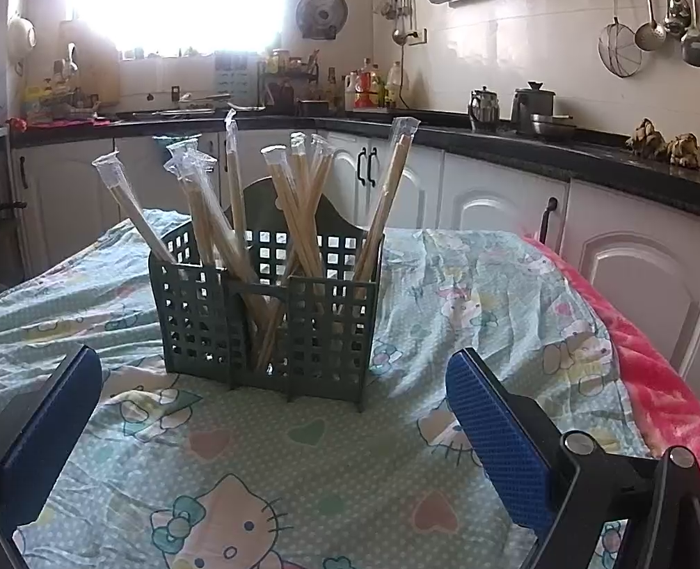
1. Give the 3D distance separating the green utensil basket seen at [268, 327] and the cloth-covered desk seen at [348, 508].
Looks like 148 mm.
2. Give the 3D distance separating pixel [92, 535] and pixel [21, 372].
Looks like 204 mm.
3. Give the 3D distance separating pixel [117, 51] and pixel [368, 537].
Looks like 2214 mm.
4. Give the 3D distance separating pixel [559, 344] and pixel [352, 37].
Looks like 2207 mm.
